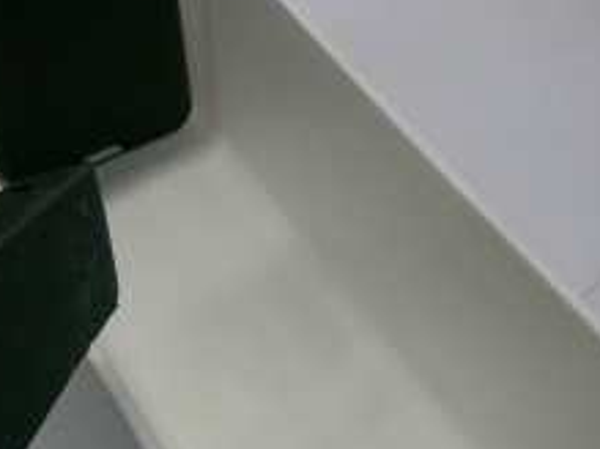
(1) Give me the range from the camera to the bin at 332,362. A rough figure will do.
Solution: ~21 cm.
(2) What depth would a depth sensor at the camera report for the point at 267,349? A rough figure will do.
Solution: ~22 cm.
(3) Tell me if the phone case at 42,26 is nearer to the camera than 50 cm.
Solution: Yes.
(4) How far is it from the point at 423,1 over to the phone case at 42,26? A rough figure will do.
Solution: ~22 cm.
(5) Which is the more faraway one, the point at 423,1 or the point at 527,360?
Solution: The point at 423,1.
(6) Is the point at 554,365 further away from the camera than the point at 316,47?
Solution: No.
